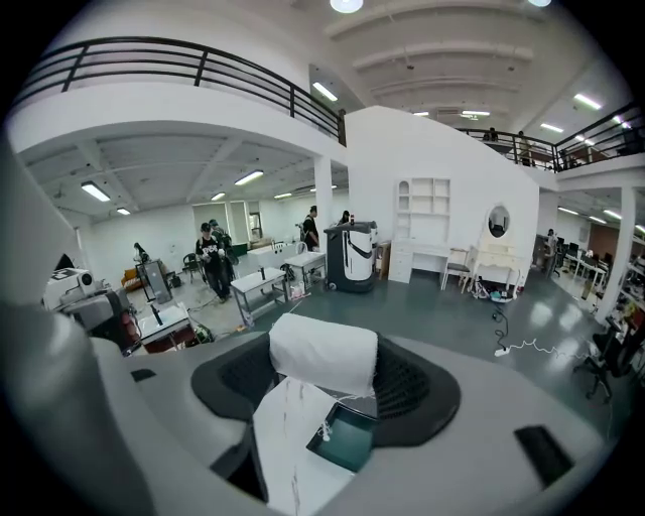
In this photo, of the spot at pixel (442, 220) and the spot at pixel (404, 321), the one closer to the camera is the spot at pixel (404, 321).
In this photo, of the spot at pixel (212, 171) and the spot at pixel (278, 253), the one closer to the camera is the spot at pixel (212, 171).
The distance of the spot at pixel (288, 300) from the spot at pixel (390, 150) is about 334 centimeters.
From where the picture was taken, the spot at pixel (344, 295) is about 234 centimeters away.
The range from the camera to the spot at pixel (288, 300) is 232 centimeters.
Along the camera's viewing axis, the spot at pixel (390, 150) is 245 centimeters out.
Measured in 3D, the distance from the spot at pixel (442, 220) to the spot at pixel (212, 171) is 467 centimeters.
